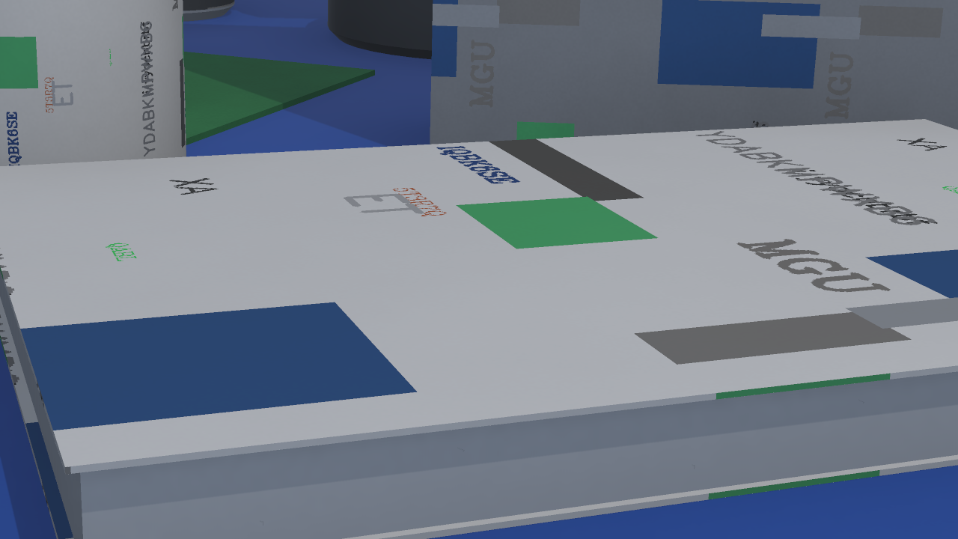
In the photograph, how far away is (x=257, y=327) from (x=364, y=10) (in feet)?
1.24

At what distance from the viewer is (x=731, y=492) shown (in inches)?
9.61

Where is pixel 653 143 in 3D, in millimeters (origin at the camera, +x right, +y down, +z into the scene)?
(43, -31, 402)

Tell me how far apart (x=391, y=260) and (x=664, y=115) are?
0.549ft

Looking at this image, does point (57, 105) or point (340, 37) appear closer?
point (57, 105)

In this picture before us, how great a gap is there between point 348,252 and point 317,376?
6.5cm

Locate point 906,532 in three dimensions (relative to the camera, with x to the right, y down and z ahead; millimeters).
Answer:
(61, 38, 234)

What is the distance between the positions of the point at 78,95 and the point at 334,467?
172 mm

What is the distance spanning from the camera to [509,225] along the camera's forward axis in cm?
32.4

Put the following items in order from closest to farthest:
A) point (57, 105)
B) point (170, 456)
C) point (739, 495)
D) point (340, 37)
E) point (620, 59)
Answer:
point (170, 456) → point (739, 495) → point (57, 105) → point (620, 59) → point (340, 37)

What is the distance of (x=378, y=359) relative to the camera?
247mm

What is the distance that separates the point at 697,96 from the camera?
44.5cm

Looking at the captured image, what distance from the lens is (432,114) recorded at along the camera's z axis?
448 millimetres

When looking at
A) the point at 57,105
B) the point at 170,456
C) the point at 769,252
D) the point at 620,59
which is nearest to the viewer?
the point at 170,456

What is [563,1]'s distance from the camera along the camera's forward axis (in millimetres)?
438

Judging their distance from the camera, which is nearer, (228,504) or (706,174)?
(228,504)

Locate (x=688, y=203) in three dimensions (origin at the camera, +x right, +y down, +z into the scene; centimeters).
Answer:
(4.4, -1.4, 34.5)

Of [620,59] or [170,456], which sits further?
[620,59]

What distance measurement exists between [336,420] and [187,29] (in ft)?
1.54

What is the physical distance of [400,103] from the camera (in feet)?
1.74

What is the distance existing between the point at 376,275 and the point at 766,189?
0.11m

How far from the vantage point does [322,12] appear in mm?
727

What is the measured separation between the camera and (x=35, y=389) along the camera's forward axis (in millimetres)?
262
